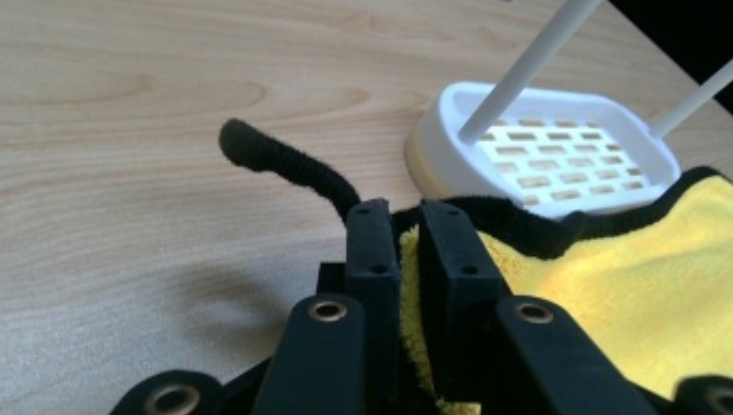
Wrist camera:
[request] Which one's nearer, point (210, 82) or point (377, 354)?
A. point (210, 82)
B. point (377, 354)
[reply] B
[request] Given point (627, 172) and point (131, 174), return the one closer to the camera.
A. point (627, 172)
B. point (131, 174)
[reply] B
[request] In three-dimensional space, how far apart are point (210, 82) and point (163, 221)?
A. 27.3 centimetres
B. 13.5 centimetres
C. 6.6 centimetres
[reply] C
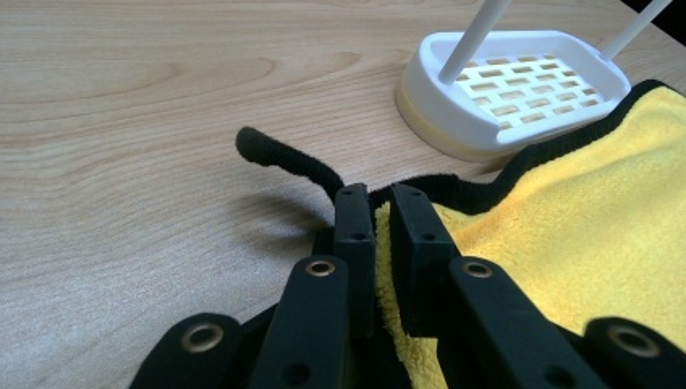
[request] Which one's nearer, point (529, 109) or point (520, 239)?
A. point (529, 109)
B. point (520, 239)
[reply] B
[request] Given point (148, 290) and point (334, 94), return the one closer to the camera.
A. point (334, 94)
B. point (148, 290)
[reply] B
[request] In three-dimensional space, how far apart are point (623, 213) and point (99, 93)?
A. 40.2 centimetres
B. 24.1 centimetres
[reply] B
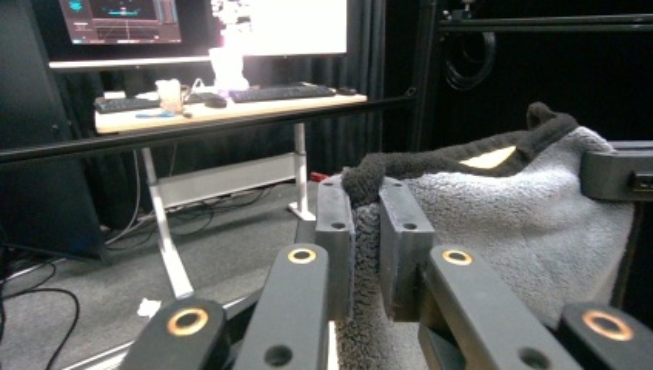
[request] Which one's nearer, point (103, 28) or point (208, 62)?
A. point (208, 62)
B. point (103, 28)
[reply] B
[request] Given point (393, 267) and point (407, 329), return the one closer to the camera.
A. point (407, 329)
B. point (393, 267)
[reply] B
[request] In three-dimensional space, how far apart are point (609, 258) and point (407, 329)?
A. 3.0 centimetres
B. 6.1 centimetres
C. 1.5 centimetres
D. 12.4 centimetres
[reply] D
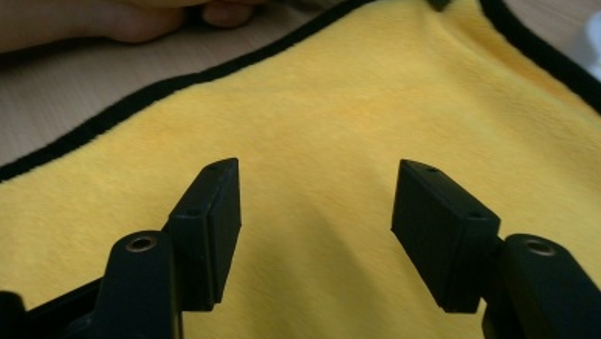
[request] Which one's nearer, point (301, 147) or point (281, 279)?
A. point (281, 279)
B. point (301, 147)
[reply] A
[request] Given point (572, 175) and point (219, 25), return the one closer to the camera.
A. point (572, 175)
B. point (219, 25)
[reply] A
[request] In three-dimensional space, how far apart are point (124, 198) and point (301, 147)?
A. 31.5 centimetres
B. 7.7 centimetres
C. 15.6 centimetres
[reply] B
